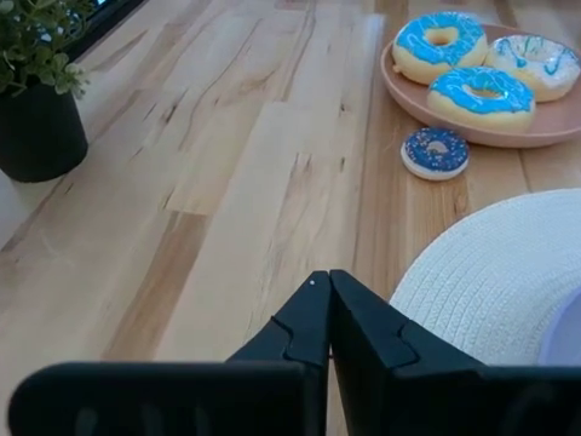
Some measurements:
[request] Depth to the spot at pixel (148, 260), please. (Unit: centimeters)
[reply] 25 cm.
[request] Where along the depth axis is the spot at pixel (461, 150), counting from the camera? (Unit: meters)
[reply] 0.29 m.
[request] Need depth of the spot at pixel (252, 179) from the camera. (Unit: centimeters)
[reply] 29 cm.
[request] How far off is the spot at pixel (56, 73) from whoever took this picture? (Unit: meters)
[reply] 0.21 m.
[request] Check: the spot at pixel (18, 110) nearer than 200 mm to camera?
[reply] Nope.
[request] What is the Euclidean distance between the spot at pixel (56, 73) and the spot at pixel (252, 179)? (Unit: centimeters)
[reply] 14 cm.
